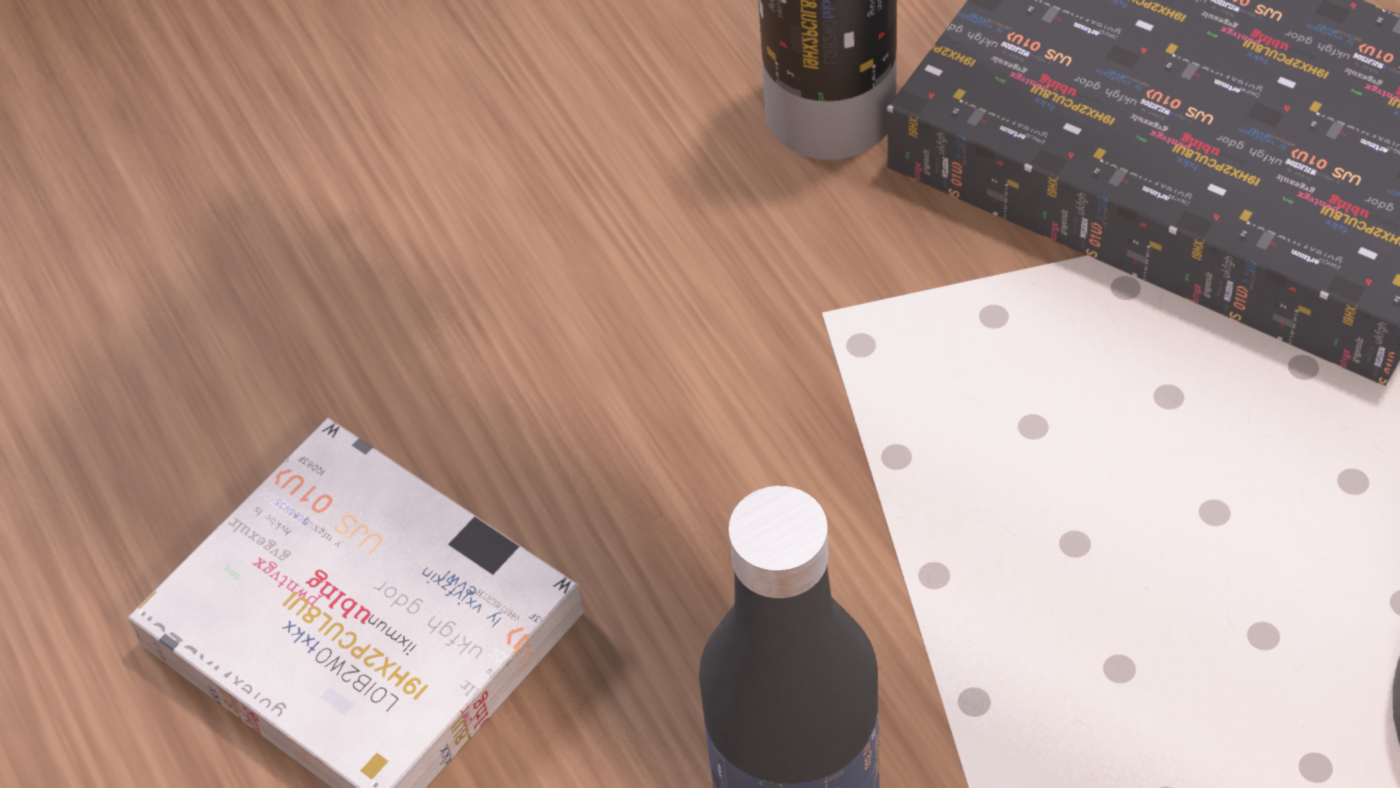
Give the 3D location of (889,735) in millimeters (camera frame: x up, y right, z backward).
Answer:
(-132, 74, -1008)

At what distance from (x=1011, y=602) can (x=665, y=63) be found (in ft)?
1.07

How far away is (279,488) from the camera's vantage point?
106.0 centimetres

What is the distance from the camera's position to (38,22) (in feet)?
4.10

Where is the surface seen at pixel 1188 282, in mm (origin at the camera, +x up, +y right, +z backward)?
(47, 208, -1104)

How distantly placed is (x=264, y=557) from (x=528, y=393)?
0.14 m

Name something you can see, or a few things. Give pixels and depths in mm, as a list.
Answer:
- box [357,616]: 1024 mm

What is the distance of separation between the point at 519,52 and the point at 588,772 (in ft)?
1.23

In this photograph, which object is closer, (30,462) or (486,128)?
(30,462)

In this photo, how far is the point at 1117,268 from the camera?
3.689 ft

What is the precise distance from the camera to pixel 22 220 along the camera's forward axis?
118.1cm

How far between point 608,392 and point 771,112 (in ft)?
0.52

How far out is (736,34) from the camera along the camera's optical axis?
3.995ft

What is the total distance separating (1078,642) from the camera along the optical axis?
102.4 centimetres

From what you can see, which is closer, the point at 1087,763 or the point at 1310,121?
the point at 1087,763

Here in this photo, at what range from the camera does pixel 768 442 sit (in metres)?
1.09

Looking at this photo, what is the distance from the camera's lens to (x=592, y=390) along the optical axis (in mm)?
1108
